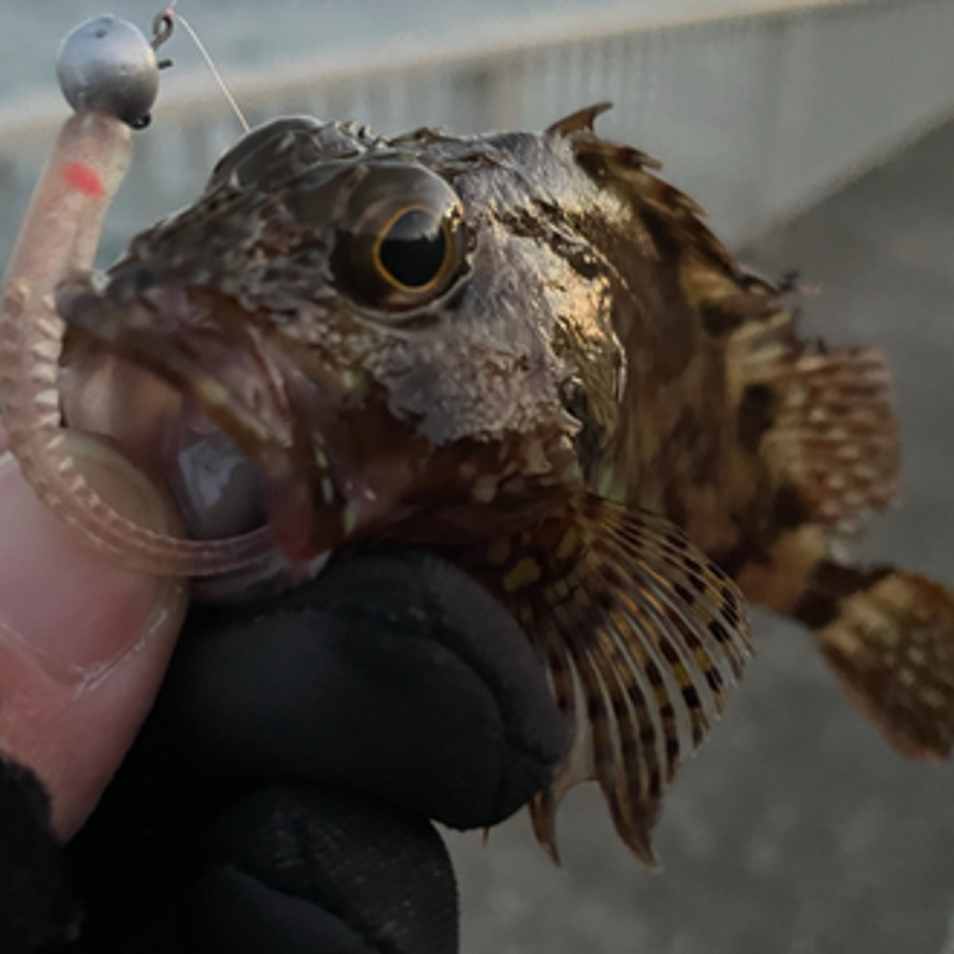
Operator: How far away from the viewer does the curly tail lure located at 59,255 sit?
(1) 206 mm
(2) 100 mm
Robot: 2
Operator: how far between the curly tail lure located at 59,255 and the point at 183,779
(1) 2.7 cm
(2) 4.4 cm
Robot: 2
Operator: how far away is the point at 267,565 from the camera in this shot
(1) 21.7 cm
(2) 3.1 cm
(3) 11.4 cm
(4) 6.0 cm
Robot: 3
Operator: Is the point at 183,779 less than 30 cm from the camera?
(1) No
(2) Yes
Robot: 2
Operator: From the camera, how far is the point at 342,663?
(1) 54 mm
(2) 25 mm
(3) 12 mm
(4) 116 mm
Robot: 4
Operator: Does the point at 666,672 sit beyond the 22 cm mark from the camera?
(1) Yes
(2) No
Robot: 2
